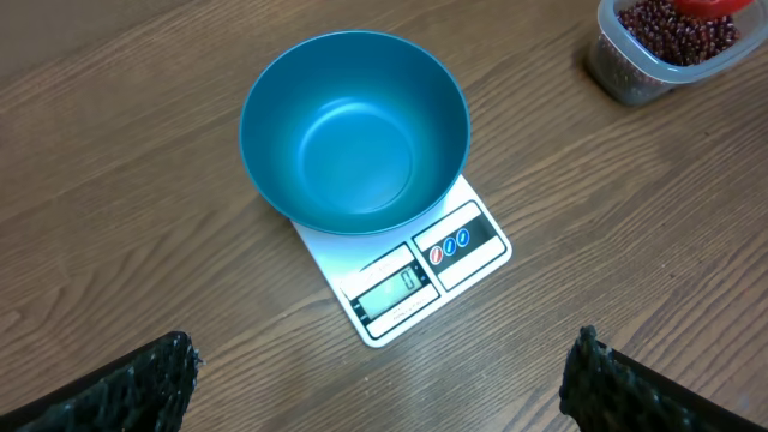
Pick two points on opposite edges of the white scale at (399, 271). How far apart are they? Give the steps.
Physical size: about 15.1 cm
Edge pixels: (332, 289), (477, 198)
Apparent size = sqrt((477 - 332)^2 + (289 - 198)^2) = 171 px
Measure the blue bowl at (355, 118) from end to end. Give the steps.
Physical size: about 16.6 cm
Edge pixels: (240, 132), (469, 132)
Apparent size = 469 - 240 = 229 px
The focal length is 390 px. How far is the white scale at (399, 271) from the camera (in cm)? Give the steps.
Depth = focal length * physical size / apparent size = 390 * 15.1 / 171 = 34.4 cm
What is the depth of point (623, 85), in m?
0.382
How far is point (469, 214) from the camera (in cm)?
34.7
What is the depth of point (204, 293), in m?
0.342
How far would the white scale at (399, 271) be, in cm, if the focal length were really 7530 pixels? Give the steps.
Depth = focal length * physical size / apparent size = 7530 * 15.1 / 171 = 664.9 cm
